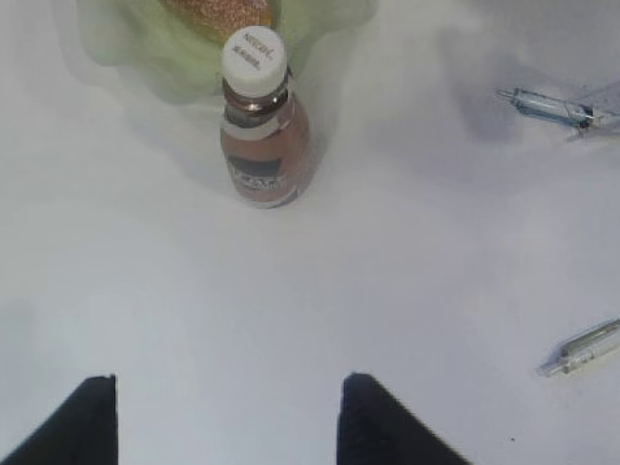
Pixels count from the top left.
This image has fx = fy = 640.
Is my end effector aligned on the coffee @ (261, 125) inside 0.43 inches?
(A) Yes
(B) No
B
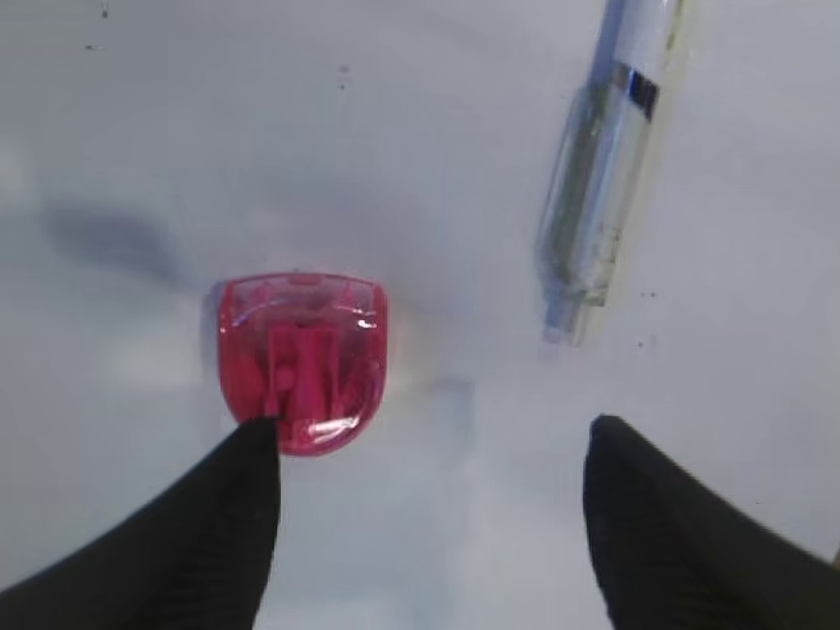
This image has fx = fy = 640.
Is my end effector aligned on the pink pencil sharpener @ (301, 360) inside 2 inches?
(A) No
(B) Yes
B
